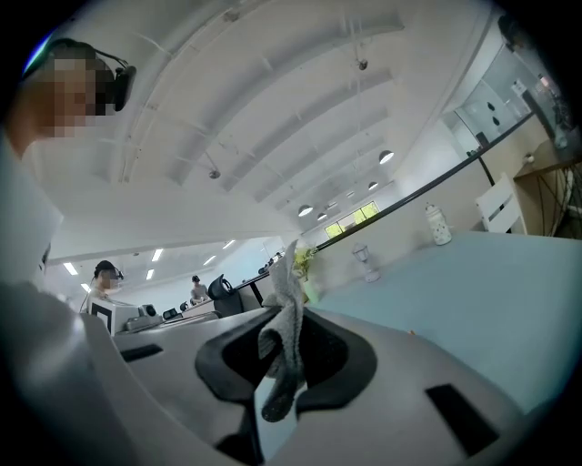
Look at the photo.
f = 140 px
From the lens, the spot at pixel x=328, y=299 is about 0.634 m away.
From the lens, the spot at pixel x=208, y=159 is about 2.295 m away.
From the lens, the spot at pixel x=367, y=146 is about 4.091 m away.
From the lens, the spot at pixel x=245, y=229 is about 3.783 m away.
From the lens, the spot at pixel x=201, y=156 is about 2.136 m away.
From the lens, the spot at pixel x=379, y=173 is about 5.034 m away.
